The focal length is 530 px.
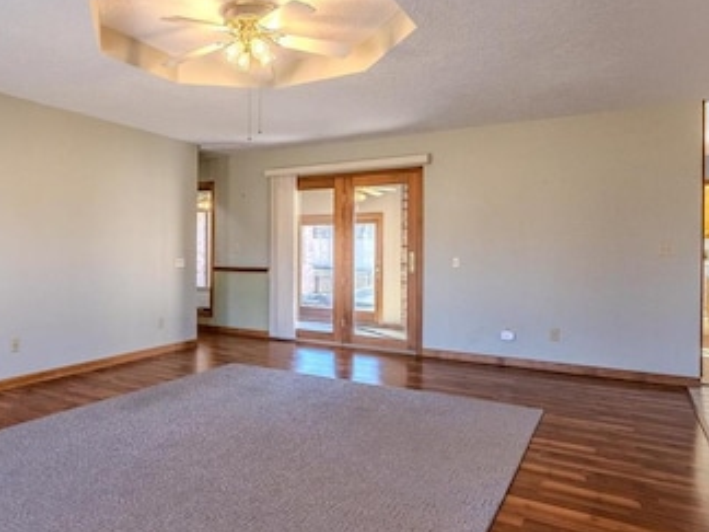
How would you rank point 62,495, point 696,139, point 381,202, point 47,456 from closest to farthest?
point 62,495, point 47,456, point 696,139, point 381,202

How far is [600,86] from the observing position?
4.68 m

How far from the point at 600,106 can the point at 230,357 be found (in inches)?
167

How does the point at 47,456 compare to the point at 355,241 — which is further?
the point at 355,241

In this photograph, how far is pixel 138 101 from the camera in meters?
4.28

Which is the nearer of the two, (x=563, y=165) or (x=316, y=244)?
(x=563, y=165)

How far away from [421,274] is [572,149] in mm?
1900

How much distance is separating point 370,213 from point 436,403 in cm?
292

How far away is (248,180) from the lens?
23.5 ft

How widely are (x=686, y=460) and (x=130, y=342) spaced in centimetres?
459

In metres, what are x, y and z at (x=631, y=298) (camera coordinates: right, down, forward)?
(2.39, 0.28, 5.57)

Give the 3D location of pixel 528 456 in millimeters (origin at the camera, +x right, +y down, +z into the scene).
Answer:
(904, 1055, 3311)

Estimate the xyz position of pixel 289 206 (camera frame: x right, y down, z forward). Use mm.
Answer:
(-913, -783, 6939)

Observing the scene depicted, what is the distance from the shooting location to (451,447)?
331 cm

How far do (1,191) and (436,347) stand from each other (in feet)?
15.3

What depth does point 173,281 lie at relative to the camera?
6.01 m

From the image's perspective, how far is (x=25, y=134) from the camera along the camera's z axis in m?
4.06

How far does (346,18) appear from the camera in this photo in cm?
331

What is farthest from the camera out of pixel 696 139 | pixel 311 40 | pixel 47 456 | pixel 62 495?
pixel 696 139

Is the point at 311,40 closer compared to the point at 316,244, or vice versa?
the point at 311,40

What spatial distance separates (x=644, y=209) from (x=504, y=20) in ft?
9.81

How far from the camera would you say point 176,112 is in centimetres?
472

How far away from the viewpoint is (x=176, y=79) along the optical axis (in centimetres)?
389
